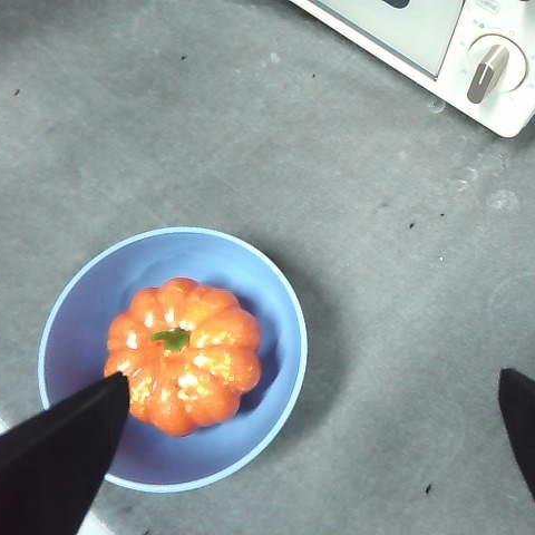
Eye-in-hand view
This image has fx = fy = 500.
1. Is a leftward sweep from the image centre the one that risks meeting the orange pumpkin?
Options: no | yes
yes
2. If the orange pumpkin were slid left in the camera's view with the gripper held still, would the two get closer?
Options: no | yes
no
